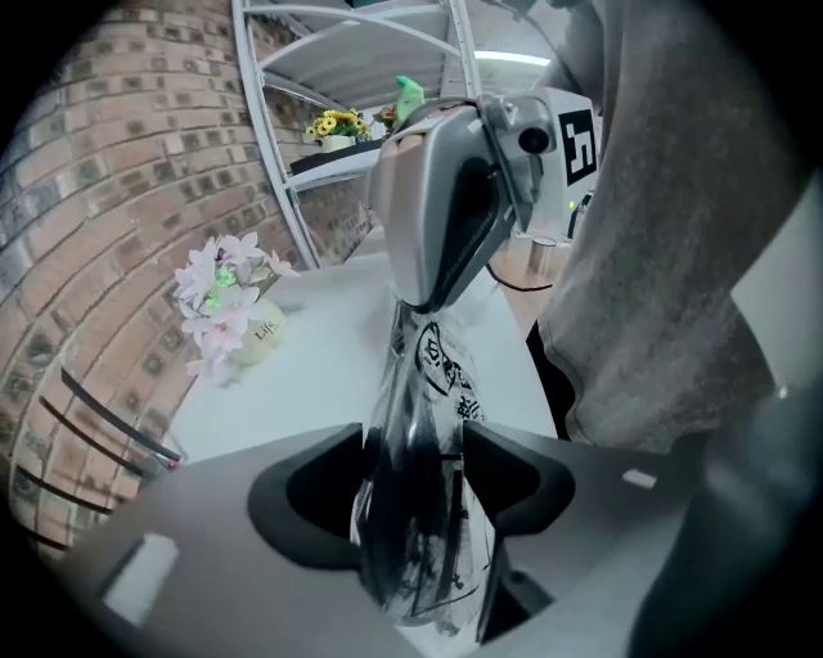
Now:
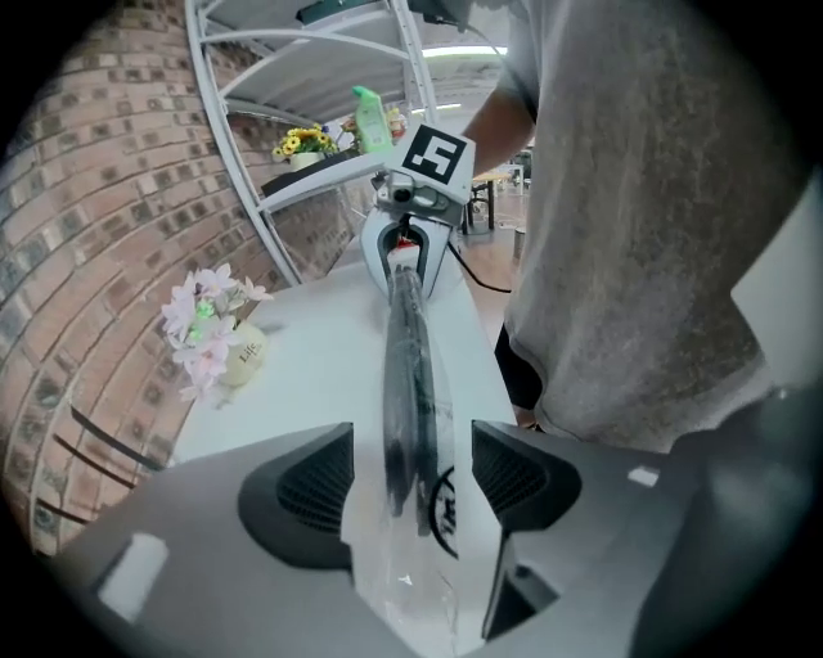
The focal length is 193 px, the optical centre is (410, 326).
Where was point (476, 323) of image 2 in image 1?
[512, 324]
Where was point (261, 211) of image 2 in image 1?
[288, 188]
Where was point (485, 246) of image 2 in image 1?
[500, 252]
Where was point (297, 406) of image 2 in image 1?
[319, 393]
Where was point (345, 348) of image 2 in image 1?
[373, 336]
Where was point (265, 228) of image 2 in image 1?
[290, 206]
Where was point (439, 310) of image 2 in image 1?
[473, 307]
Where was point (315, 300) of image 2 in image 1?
[338, 284]
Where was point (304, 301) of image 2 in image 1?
[325, 284]
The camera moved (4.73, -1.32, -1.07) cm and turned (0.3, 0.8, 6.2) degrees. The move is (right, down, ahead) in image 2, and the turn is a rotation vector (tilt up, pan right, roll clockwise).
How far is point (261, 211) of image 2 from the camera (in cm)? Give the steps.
Same point in image 1: (288, 188)
Lens distortion: too large to triangulate
Estimated depth ≈ 47.5 cm
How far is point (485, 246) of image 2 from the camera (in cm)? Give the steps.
Same point in image 1: (500, 252)
Lens distortion: small
With the camera's turn undone = (500, 252) rotated by (-0.3, -0.8, -6.2) degrees = (488, 245)
Parallax in x = 488 - 485 = 3 px, too small to triangulate
Estimated depth ≈ 222.7 cm
